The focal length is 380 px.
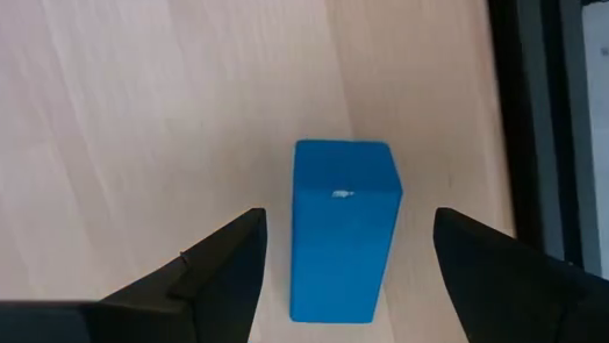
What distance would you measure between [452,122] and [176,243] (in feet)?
0.364

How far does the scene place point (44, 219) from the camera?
13.7 cm

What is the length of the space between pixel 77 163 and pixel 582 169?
0.609 feet

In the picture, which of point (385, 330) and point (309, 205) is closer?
point (309, 205)

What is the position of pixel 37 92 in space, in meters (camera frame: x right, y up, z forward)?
(-0.093, 0.028, 0.130)

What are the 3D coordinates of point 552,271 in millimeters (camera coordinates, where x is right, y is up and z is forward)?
(46, -18, 68)

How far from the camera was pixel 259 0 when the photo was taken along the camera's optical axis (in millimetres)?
127

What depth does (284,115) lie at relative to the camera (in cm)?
13.4

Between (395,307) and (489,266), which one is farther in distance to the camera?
(395,307)

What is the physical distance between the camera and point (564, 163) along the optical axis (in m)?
0.137

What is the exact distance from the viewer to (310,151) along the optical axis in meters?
0.129

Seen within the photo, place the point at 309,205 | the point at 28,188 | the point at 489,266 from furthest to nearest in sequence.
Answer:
the point at 28,188, the point at 309,205, the point at 489,266

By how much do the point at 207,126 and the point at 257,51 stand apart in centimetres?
3.2

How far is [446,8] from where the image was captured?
0.129m

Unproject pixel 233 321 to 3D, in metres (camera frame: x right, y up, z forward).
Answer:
(-0.015, -0.031, 0.078)

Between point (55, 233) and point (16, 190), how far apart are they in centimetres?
2.0

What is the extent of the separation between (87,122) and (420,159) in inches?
4.73

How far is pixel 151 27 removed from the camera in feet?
0.420

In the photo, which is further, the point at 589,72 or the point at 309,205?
the point at 589,72

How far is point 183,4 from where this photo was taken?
0.416 ft

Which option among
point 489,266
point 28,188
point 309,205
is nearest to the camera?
point 489,266

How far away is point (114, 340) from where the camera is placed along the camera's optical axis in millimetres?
40
